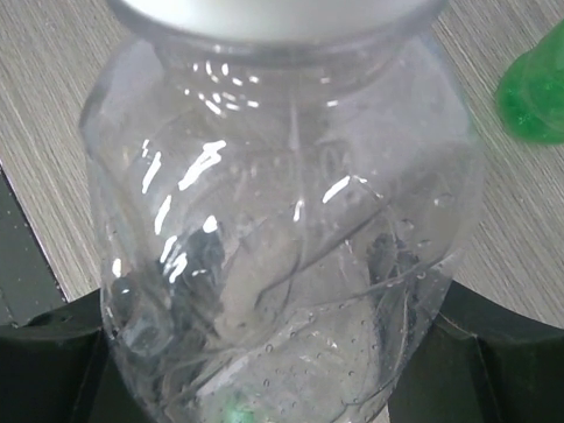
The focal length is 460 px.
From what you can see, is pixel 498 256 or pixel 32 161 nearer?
pixel 498 256

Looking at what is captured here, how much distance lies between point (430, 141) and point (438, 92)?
0.04 metres

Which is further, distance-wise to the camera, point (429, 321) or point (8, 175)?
point (8, 175)

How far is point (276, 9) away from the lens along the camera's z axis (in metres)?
0.34

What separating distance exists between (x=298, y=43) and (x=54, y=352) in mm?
321

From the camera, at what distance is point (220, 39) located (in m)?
0.34

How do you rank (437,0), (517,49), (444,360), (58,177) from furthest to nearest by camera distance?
(58,177), (437,0), (517,49), (444,360)

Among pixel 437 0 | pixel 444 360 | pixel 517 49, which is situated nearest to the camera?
pixel 444 360

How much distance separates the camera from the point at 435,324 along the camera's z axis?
2.96 inches

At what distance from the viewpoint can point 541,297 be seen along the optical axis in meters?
0.29

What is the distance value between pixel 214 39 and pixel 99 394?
31.8cm

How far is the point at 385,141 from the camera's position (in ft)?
1.08

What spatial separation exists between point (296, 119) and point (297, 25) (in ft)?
0.24

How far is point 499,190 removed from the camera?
298 mm

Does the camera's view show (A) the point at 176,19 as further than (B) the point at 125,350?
Yes

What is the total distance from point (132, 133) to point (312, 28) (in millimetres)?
156

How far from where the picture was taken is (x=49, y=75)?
13.43 inches

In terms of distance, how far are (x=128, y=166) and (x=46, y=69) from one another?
0.10 metres

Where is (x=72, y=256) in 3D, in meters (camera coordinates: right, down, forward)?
(-0.151, 0.033, 0.338)

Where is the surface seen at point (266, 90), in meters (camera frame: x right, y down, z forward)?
(-0.012, -0.090, 0.336)

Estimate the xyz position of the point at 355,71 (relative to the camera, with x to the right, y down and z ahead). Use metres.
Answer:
(0.056, -0.106, 0.336)

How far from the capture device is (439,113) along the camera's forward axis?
0.33 meters

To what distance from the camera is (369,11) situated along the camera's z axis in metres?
0.33
